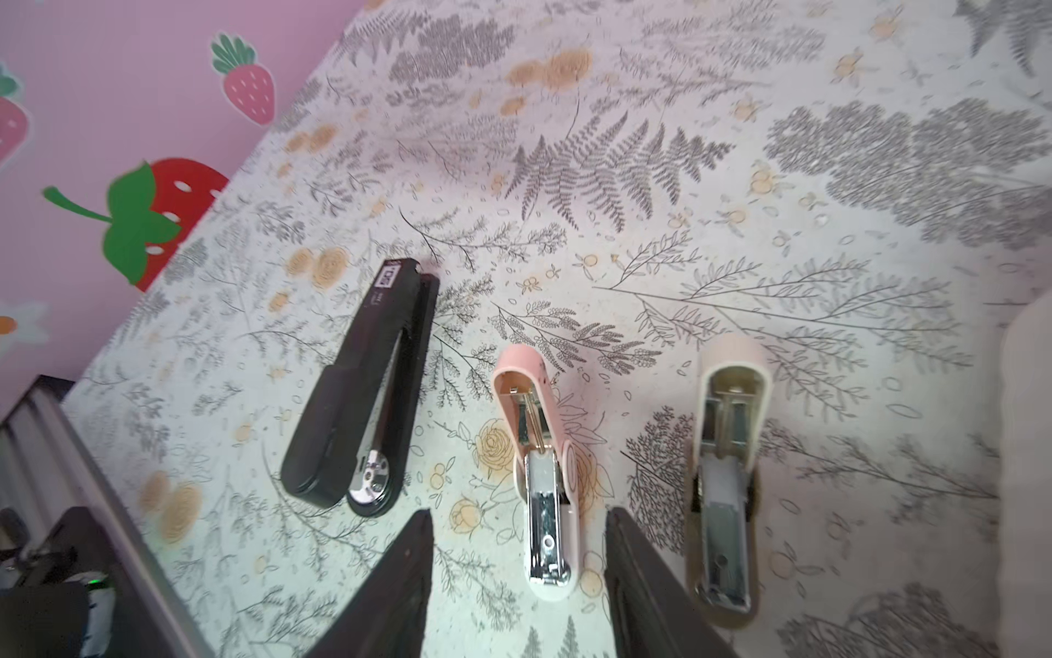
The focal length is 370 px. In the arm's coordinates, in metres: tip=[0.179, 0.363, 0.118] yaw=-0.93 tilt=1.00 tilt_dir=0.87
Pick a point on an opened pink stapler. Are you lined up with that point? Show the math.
Opened pink stapler: at (541, 484)
Where the gripper would land, going straight down: (587, 529)
Error right in the picture: about -0.018 m
Error up in the picture: about 0.018 m
Picture right, in the arm's axes = (cos(yaw), sin(yaw)) = (cos(-0.93), sin(-0.93)) = (0.598, -0.802)
Picture up, in the arm's axes = (-sin(yaw), cos(yaw)) = (0.802, 0.598)
Move = error right * picture right + error up * picture up = -0.018 * (0.598, -0.802) + 0.018 * (0.802, 0.598) = (0.004, 0.025) m
Target = tip + move = (0.179, 0.363) + (0.004, 0.025) = (0.183, 0.388) m
Length of the move = sqrt(0.004^2 + 0.025^2) = 0.025 m
Lined up (within 0.02 m)? 0.025 >= 0.02, so no
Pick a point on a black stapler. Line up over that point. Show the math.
Black stapler: at (365, 392)
Where the gripper would land, going straight down: (587, 529)
Error right in the picture: about -0.112 m
Error up in the picture: about 0.064 m
Picture right, in the arm's axes = (cos(yaw), sin(yaw)) = (cos(-0.93), sin(-0.93)) = (0.598, -0.802)
Picture up, in the arm's axes = (-sin(yaw), cos(yaw)) = (0.802, 0.598)
Move = error right * picture right + error up * picture up = -0.112 * (0.598, -0.802) + 0.064 * (0.802, 0.598) = (-0.016, 0.128) m
Target = tip + move = (0.179, 0.363) + (-0.016, 0.128) = (0.163, 0.491) m
Length of the move = sqrt((-0.016)^2 + 0.128^2) = 0.129 m
Lined up before moving (within 0.02 m)? 0.129 >= 0.02, so no
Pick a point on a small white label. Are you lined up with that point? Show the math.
Small white label: at (389, 277)
Where the gripper would land, going straight down: (587, 529)
Error right in the picture: about -0.110 m
Error up in the picture: about 0.138 m
Picture right, in the arm's axes = (cos(yaw), sin(yaw)) = (cos(-0.93), sin(-0.93)) = (0.598, -0.802)
Picture up, in the arm's axes = (-sin(yaw), cos(yaw)) = (0.802, 0.598)
Move = error right * picture right + error up * picture up = -0.110 * (0.598, -0.802) + 0.138 * (0.802, 0.598) = (0.045, 0.171) m
Target = tip + move = (0.179, 0.363) + (0.045, 0.171) = (0.224, 0.534) m
Length of the move = sqrt(0.045^2 + 0.171^2) = 0.177 m
Lined up (within 0.02 m)? 0.177 >= 0.02, so no
